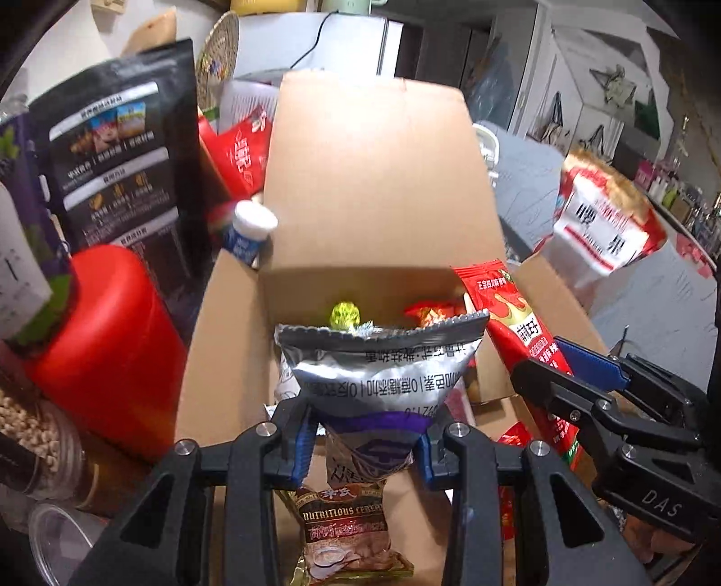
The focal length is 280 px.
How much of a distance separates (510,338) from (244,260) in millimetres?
176

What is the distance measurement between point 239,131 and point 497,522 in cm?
43.3

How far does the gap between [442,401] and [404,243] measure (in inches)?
6.59

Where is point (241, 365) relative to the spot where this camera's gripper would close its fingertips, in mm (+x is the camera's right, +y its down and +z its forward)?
(-67, 0, 15)

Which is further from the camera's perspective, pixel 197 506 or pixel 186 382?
pixel 186 382

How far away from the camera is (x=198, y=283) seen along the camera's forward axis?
8.51 inches

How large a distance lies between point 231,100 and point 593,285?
0.543 meters

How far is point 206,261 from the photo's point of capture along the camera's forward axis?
21.6 cm

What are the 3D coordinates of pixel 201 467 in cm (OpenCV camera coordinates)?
(-4.6, 4.8, 6.1)

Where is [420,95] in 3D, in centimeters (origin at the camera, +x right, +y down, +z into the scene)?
(7.3, -25.0, 25.6)

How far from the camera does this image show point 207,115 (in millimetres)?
321

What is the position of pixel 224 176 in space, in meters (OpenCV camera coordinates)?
(-0.107, -0.102, 0.184)

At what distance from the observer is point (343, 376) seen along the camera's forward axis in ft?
0.239

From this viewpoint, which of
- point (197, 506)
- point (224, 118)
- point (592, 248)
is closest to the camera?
point (197, 506)

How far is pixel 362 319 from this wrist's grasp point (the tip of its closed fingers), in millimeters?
124

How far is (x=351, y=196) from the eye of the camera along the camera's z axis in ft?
0.725

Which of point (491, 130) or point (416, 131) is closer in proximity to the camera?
point (416, 131)

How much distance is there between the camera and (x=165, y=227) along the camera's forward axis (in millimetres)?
165

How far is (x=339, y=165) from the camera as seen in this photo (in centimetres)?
22.2

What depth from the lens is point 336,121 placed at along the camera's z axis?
229 millimetres

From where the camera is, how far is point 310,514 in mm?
128

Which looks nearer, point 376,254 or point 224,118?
point 376,254

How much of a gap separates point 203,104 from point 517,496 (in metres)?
0.543

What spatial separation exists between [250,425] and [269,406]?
0.205ft

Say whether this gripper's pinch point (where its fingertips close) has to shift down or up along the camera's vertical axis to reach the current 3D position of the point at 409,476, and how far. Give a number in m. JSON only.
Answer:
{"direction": "down", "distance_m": 0.102}

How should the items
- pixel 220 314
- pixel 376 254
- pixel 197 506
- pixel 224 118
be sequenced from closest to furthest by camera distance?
pixel 197 506, pixel 220 314, pixel 376 254, pixel 224 118

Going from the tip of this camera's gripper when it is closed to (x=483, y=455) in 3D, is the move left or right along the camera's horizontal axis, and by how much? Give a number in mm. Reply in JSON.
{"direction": "right", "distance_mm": 35}
